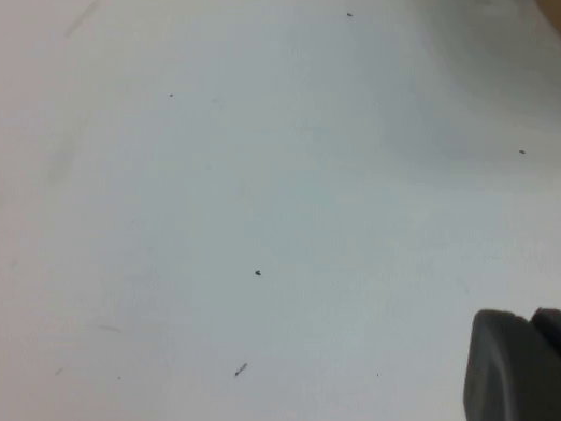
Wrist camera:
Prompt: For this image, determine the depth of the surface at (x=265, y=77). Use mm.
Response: 414

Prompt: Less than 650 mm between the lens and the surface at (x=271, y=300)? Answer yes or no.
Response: yes

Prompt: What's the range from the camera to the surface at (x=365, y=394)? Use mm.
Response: 241

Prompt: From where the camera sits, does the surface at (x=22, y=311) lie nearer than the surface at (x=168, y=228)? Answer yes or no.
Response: yes

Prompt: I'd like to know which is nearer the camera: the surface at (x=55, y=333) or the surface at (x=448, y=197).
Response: surface at (x=55, y=333)

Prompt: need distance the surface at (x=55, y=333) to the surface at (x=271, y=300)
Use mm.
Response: 88

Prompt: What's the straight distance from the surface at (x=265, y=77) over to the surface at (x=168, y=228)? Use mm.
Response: 147

